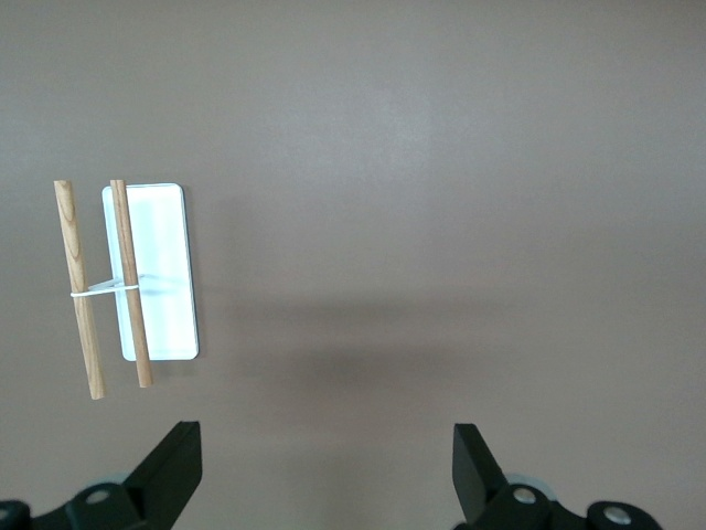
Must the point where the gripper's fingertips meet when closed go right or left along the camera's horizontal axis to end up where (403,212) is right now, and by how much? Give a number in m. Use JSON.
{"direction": "right", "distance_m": 0.071}

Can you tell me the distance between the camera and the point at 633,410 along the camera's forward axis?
23.18 inches

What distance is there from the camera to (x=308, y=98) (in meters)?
0.543

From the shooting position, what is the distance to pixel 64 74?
21.67 inches

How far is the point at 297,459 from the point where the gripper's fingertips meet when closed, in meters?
0.510

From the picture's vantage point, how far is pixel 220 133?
554mm

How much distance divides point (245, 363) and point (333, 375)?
0.412 ft

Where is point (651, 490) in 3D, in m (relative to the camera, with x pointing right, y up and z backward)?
(0.421, -0.315, -0.606)

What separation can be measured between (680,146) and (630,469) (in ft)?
1.461

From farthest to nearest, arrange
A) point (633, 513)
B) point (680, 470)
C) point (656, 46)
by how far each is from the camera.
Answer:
point (680, 470)
point (656, 46)
point (633, 513)

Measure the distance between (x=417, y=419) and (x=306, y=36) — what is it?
0.529 metres

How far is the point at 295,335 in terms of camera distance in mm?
592

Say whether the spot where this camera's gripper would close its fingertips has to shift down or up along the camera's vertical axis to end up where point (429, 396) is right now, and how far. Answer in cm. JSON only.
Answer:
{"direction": "down", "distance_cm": 11.6}

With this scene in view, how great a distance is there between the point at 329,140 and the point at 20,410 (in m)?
0.598

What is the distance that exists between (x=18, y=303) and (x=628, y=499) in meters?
0.914

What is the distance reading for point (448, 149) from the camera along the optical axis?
546 mm

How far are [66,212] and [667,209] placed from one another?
2.318ft

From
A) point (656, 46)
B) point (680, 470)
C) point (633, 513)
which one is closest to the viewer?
point (633, 513)

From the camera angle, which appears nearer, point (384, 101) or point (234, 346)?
point (384, 101)

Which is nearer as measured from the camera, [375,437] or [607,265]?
[607,265]

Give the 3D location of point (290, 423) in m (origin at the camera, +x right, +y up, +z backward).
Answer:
(-0.094, -0.220, -0.613)

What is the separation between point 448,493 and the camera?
24.38 inches

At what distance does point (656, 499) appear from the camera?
60.7 centimetres

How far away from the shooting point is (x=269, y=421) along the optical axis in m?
0.613

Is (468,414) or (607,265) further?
(468,414)

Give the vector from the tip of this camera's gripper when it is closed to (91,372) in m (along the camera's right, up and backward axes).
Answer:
(-0.285, -0.052, -0.308)

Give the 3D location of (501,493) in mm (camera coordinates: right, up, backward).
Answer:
(37, -57, -108)
